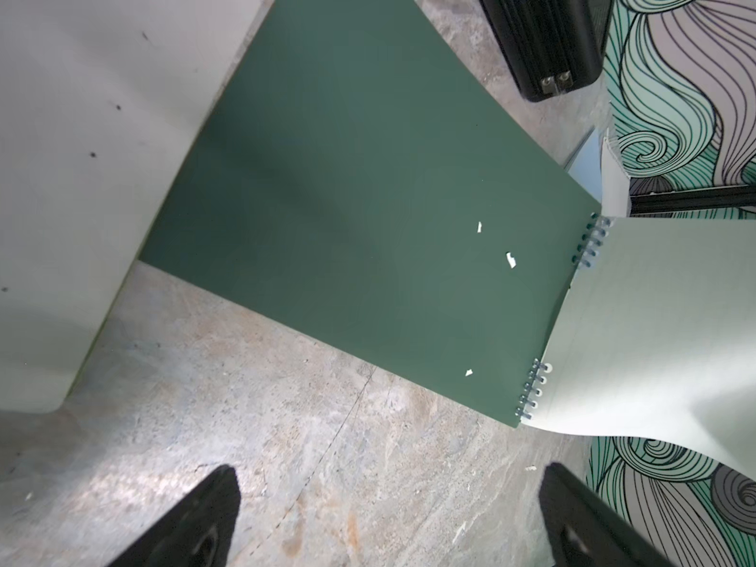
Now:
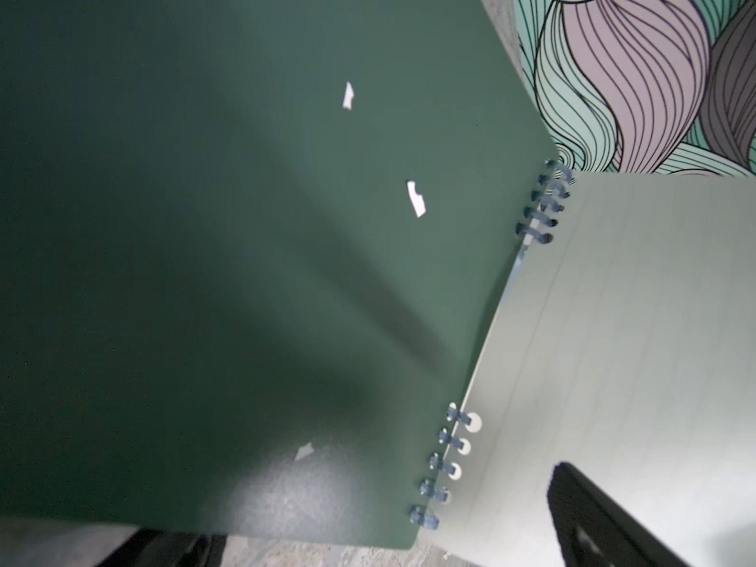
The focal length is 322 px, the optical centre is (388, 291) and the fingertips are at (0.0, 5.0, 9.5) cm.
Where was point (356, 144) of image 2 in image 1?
[471, 245]
